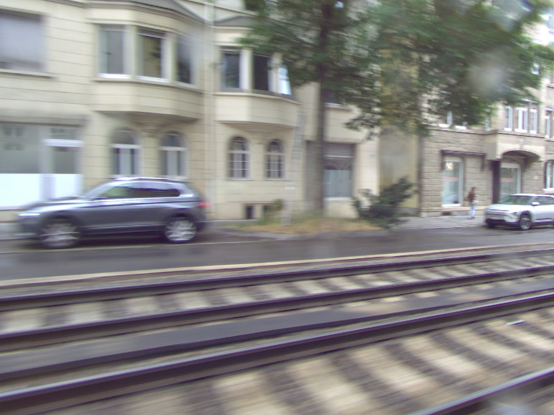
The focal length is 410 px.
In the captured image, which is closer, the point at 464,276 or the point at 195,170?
the point at 464,276

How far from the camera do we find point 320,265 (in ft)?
26.6

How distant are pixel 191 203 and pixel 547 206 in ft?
53.3

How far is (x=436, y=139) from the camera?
2106 centimetres

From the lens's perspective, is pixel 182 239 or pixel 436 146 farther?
pixel 436 146

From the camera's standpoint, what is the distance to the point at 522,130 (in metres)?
22.9

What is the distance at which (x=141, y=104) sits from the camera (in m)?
14.4

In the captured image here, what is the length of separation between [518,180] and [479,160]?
410cm

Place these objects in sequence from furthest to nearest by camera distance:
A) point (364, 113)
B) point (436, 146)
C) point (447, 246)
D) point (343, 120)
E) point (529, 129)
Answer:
point (529, 129) > point (436, 146) > point (343, 120) > point (364, 113) > point (447, 246)

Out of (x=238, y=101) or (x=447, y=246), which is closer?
(x=447, y=246)

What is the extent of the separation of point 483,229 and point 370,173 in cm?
563

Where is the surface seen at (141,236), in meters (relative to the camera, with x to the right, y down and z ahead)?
(-3.66, 0.77, 11.70)

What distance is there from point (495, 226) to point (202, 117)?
13.2 m

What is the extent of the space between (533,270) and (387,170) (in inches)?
634

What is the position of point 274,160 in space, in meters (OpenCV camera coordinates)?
(-0.06, -1.94, 17.55)

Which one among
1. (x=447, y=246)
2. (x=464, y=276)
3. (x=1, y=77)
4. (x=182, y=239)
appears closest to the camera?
(x=464, y=276)

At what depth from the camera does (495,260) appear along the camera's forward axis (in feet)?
29.9

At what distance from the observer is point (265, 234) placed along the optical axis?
12409 millimetres

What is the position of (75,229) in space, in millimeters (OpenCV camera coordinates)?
(-4645, 473, 10074)

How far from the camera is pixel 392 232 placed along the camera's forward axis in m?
14.4

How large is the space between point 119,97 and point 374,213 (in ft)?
31.4

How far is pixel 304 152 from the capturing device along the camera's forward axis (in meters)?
18.1

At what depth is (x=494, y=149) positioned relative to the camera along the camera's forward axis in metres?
21.9
